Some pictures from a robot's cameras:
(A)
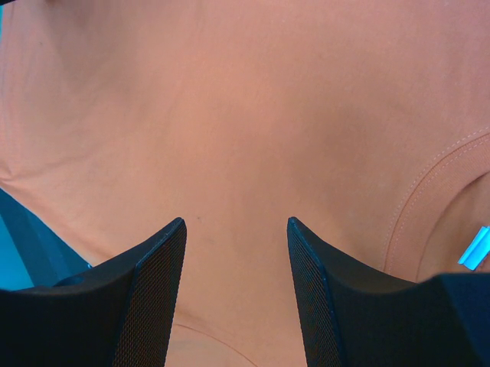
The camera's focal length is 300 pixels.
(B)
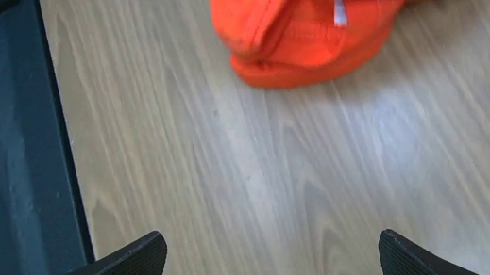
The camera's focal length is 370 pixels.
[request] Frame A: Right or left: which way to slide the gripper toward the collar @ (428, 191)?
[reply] right
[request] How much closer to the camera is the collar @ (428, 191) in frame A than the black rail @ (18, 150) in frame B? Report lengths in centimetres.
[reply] 14.6
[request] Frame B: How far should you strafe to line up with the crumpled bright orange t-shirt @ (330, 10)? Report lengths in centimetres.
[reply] right by 3.3
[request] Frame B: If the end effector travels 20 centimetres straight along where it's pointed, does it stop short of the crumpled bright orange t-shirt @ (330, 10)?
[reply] no
